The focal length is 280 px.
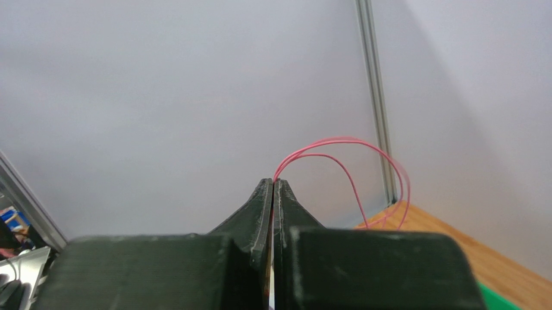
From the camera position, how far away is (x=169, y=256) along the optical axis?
33mm

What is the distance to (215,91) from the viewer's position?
2.495ft

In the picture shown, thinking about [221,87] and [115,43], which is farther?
[221,87]

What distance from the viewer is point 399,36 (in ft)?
2.52

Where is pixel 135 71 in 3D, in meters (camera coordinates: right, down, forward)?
(-0.337, -0.204, 0.680)

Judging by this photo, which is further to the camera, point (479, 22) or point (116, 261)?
point (479, 22)

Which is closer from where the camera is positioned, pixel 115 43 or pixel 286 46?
pixel 115 43

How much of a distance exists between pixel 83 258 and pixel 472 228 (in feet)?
3.29

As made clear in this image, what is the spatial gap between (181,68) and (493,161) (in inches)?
31.65

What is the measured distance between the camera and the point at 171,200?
806 mm

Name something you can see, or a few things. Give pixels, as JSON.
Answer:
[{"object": "pink cable", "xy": [350, 139]}]

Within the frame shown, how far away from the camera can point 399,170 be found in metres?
1.01

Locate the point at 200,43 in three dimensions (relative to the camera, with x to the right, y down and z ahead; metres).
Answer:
(-0.184, -0.286, 0.713)

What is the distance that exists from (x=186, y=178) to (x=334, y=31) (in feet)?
2.02

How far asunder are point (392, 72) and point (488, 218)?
486mm

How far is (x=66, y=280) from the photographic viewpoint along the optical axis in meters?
0.03

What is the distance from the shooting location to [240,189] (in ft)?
2.86

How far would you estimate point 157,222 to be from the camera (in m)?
0.81
